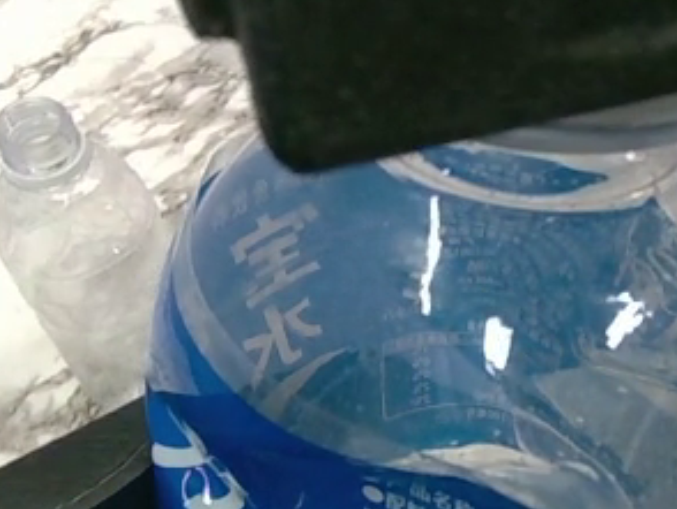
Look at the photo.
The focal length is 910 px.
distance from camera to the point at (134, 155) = 60.8 cm.
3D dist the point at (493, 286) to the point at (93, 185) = 32.1 cm.
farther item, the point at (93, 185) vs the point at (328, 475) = The point at (93, 185).
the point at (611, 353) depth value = 7.0 cm.
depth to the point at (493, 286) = 7.2 cm.
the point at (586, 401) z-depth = 6.9 cm.
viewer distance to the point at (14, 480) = 9.1 cm.
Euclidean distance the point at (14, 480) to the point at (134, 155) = 53.3 cm.
